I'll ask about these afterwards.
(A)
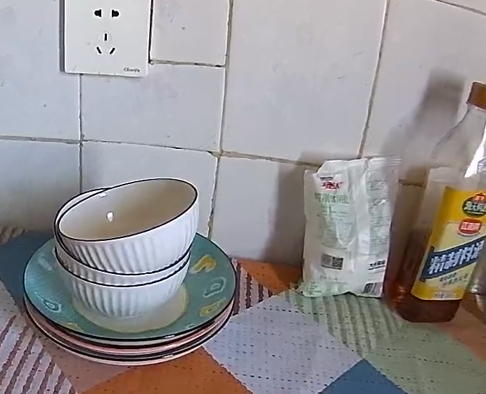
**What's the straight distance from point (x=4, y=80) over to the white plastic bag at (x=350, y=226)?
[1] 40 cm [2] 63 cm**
[1] 40 cm

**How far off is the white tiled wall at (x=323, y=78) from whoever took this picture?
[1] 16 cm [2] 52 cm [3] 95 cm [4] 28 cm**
[2] 52 cm

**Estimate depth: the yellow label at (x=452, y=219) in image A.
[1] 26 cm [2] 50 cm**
[2] 50 cm

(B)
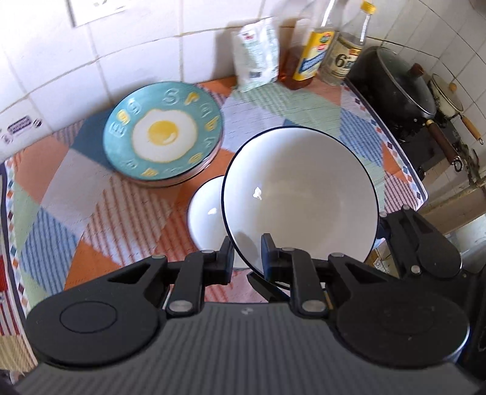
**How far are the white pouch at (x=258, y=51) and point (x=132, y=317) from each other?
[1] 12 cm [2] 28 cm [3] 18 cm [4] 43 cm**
[4] 43 cm

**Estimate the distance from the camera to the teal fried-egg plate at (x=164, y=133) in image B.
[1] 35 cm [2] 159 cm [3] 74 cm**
[1] 35 cm

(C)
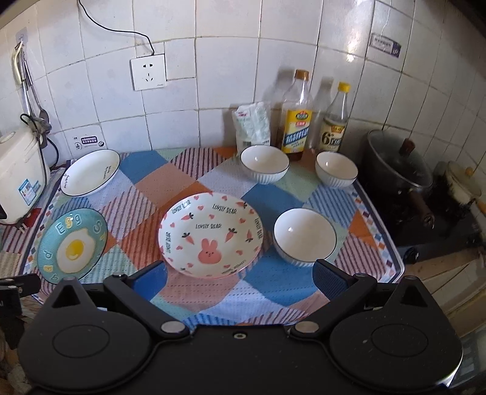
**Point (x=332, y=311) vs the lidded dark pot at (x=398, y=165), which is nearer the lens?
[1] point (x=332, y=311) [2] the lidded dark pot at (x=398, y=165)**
[1] point (x=332, y=311)

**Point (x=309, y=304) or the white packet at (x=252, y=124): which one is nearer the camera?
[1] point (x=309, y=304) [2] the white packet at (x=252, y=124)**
[1] point (x=309, y=304)

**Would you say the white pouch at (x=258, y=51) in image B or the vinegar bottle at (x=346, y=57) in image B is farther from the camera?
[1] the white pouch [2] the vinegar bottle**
[2] the vinegar bottle

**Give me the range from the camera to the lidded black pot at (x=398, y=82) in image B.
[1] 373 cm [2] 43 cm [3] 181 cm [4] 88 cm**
[2] 43 cm

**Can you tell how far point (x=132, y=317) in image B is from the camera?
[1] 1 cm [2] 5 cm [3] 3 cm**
[2] 5 cm

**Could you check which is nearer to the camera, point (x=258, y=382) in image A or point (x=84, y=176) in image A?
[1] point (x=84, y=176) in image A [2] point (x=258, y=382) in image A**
[2] point (x=258, y=382) in image A

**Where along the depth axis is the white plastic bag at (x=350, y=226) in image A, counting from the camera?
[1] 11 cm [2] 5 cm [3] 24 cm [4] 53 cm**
[4] 53 cm

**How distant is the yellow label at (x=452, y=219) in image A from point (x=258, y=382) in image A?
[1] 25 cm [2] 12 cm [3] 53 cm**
[1] 25 cm

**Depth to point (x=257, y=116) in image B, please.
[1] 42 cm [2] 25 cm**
[1] 42 cm

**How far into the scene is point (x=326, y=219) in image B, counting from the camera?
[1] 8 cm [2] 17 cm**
[2] 17 cm

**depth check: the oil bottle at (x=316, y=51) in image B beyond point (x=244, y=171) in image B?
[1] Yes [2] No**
[1] Yes

